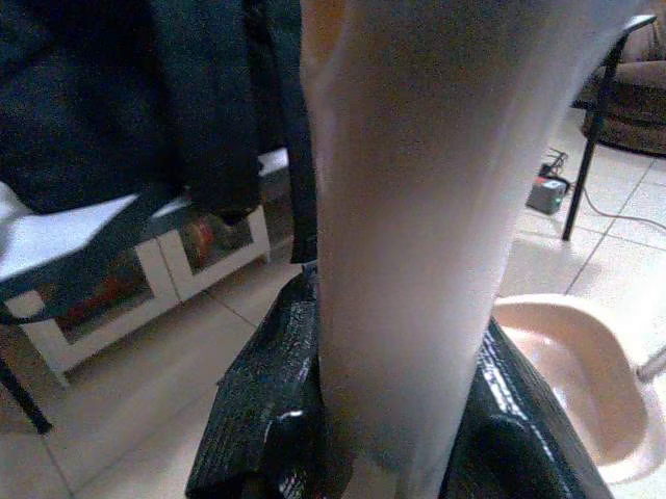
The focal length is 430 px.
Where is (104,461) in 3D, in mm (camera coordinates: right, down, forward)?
(-455, 418, 827)

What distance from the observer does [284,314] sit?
0.220 feet

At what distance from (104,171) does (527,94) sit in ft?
1.03

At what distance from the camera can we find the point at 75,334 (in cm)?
90.4

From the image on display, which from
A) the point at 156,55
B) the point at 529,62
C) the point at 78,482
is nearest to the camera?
the point at 529,62

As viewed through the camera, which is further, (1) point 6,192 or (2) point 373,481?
(1) point 6,192

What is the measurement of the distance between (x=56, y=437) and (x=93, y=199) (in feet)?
2.64

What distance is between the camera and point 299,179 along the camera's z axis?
0.30 metres

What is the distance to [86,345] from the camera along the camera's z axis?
0.91 metres

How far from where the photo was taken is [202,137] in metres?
0.24

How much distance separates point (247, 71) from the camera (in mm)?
229

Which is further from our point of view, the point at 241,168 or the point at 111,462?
the point at 111,462

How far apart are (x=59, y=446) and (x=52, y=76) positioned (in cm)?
86.1

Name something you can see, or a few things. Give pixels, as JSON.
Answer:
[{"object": "broom handle", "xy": [417, 207]}]

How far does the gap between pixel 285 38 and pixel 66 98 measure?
149 mm

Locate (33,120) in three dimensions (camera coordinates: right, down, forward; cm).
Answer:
(-19.4, -8.3, 27.1)

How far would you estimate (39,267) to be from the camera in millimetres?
245

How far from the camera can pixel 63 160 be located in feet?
0.94
